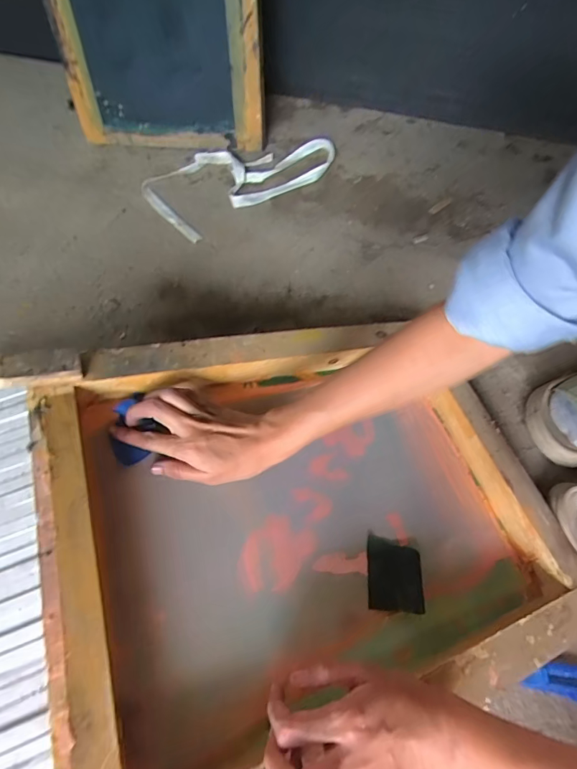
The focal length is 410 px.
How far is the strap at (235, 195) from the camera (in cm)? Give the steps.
Opposite edges: (166, 221), (328, 139)
True size ~ 34.7 cm
Apparent size = sqrt((328 - 166)**2 + (221 - 139)**2) = 182 px
Depth = focal length * true size / apparent size = 410 * 34.7 / 182 = 78.2 cm
